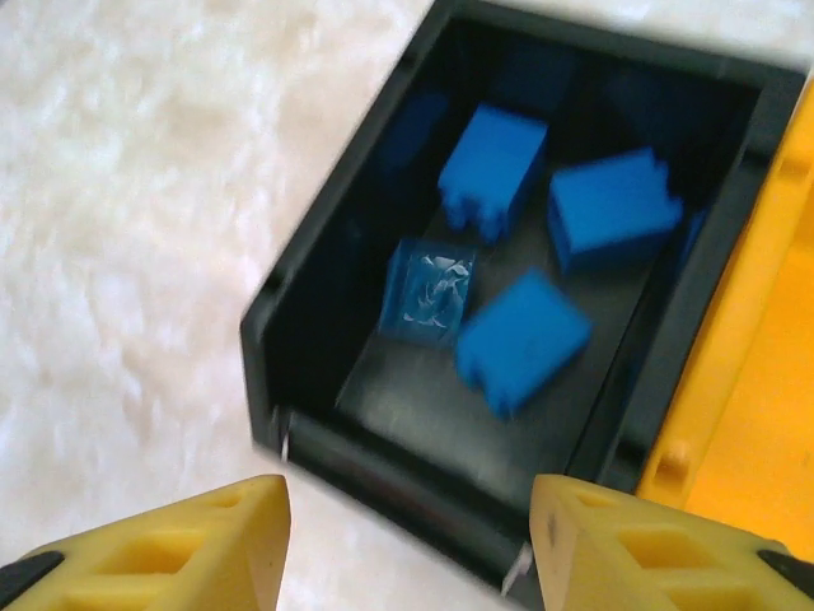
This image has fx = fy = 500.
| forward gap from the fingertips along the tool axis to the blue brick at 529,331 | 4 in |
